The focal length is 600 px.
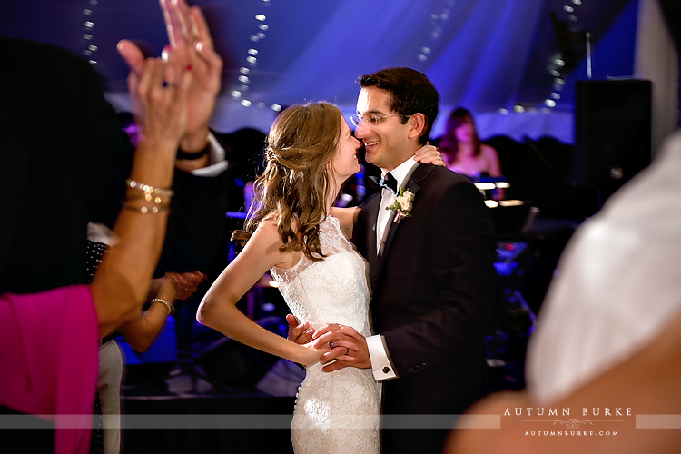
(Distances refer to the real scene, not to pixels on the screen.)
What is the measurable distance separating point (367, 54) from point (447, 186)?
6.65 feet

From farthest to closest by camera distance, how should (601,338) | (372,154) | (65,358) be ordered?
(372,154) > (65,358) > (601,338)

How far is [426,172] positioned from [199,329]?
8.80 feet

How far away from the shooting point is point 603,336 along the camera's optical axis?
0.40 m

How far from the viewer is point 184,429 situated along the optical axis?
359 centimetres

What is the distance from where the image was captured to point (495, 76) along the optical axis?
183 inches

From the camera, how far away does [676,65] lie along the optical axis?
13.3 ft

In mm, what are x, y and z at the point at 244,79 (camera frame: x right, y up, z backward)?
(-613, 944, -3836)

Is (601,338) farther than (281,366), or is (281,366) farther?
(281,366)

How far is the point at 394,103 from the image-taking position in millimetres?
2475

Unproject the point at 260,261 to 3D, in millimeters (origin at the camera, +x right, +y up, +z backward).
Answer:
(-278, -121, -2074)

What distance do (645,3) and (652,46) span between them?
29 centimetres

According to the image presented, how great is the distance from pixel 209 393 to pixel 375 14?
2.66 meters

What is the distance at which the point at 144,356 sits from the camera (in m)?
4.05

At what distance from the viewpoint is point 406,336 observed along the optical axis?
6.79 ft

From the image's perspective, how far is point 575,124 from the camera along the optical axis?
398 centimetres

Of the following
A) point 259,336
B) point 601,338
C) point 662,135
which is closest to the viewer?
point 601,338

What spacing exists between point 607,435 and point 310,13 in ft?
12.0

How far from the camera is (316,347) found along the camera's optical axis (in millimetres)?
2010

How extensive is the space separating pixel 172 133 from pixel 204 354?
3.50m

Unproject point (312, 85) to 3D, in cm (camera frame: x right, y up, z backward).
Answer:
(-19, 95, -404)

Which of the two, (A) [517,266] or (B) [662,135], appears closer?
(B) [662,135]

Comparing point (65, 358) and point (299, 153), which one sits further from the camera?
point (299, 153)
